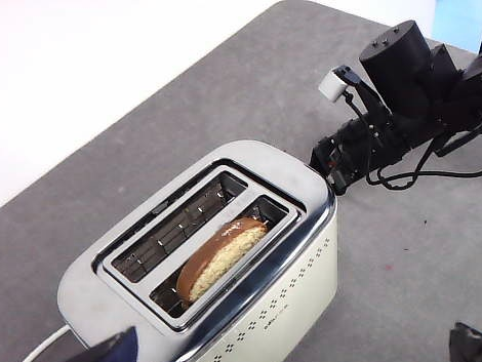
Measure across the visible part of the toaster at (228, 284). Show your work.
True size ≈ 21.7 cm
Endpoints: (143, 203), (294, 348)
Size in pixels = √((294 − 143)² + (348 − 203)²) = 209 px
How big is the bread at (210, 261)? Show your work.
True size ≈ 9.5 cm
Endpoints: (177, 293), (255, 219)
Size in pixels = √((255 − 177)² + (293 − 219)²) = 108 px
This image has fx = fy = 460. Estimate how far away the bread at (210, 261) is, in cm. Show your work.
Depth = focal length × true size ÷ size in pixels = 460 × 9.5 ÷ 108 = 40.5 cm
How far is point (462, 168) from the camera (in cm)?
67.8
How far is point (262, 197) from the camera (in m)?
0.442
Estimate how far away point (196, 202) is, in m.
0.457
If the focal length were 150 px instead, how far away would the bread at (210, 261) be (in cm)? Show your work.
Depth = focal length × true size ÷ size in pixels = 150 × 9.5 ÷ 108 = 13.2 cm
